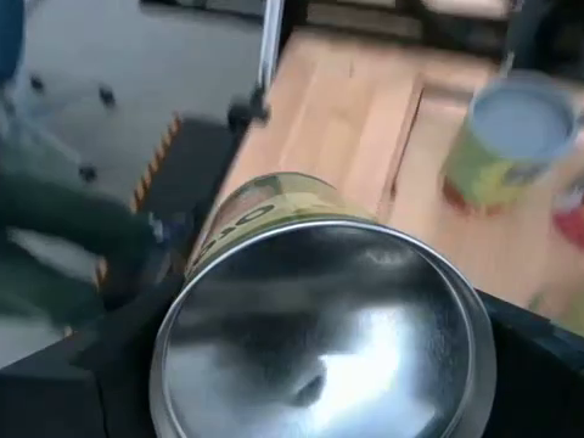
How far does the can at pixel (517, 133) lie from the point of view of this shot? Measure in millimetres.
244 mm
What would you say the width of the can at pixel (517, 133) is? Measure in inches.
2.5 in
